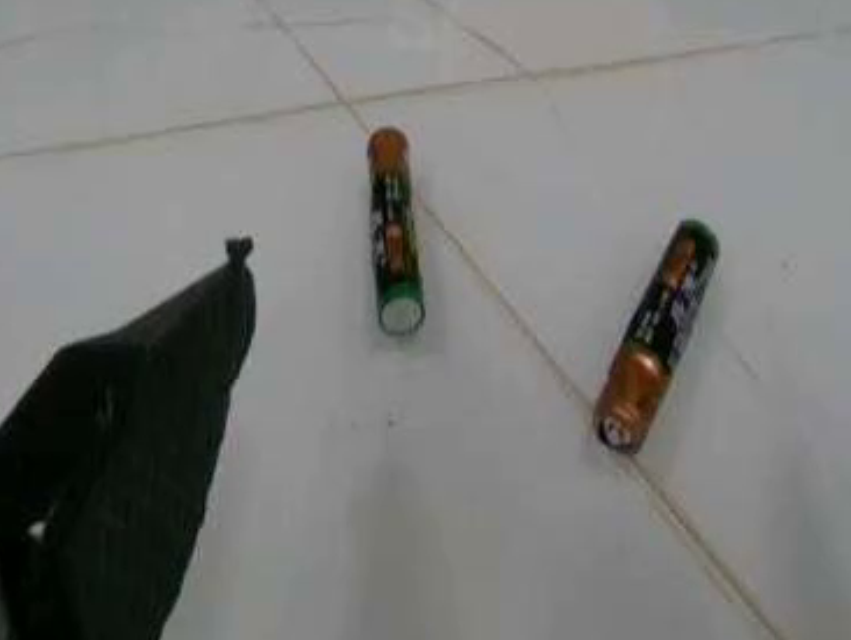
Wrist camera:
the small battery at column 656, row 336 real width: 1.1 cm
